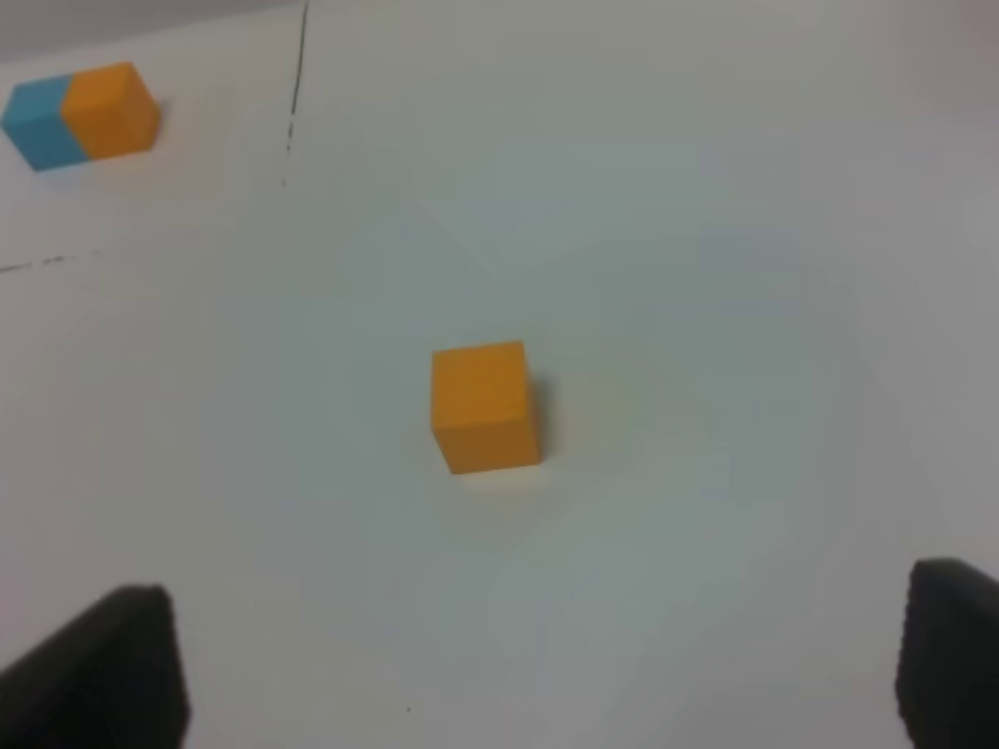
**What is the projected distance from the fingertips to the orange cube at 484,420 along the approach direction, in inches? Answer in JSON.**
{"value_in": 7.8}

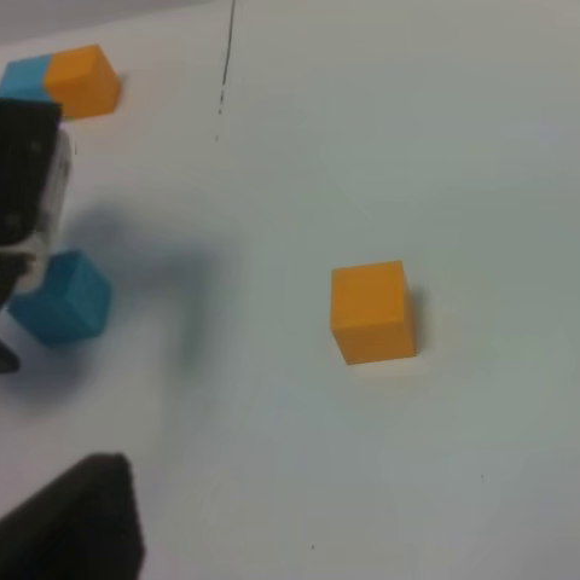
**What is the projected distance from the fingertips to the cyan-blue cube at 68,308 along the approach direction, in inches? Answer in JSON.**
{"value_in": 9.8}

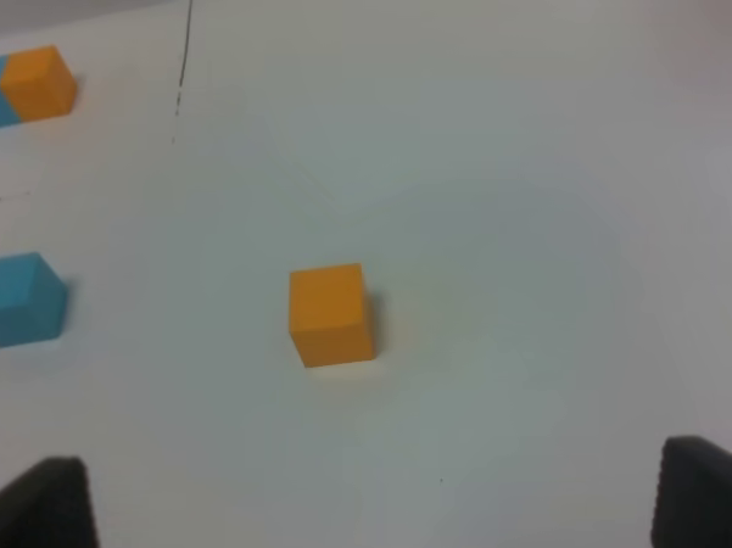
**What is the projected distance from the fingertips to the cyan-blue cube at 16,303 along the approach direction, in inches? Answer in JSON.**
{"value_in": 9.3}

